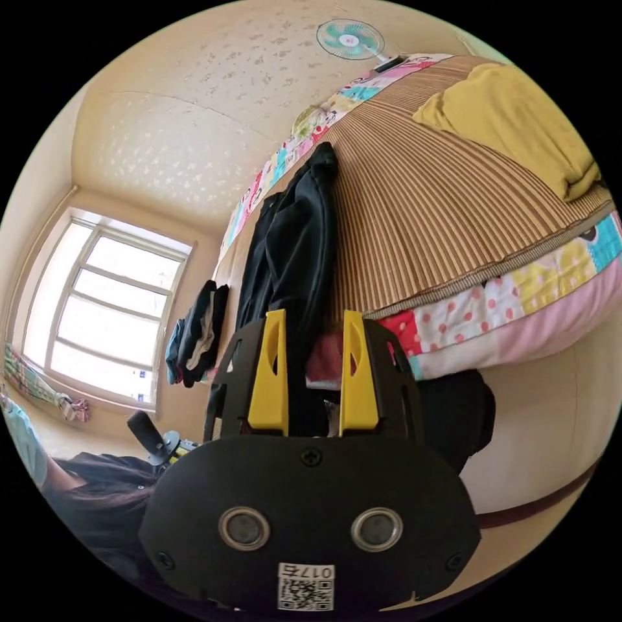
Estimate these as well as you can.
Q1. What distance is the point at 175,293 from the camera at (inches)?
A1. 62

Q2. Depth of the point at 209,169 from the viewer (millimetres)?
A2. 1218

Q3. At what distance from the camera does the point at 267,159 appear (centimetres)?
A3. 121

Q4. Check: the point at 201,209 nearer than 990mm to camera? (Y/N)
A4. N

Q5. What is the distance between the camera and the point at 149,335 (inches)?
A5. 58

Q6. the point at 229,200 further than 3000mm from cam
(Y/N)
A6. N

